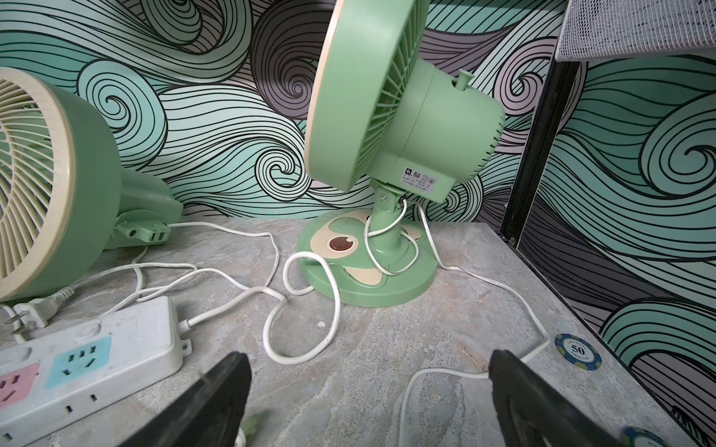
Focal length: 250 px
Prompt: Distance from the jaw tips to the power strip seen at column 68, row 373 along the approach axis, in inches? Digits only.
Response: 2.8

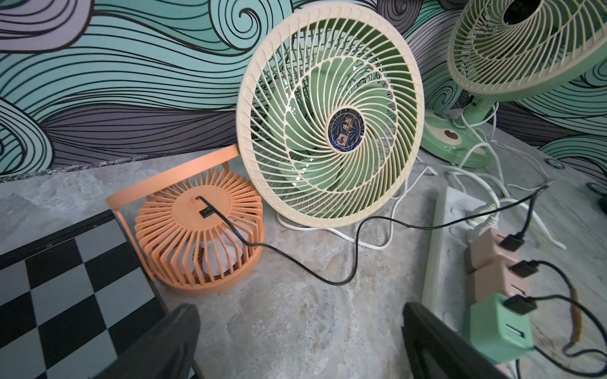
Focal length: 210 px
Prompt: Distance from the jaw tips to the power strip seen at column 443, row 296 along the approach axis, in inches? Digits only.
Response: 3.6

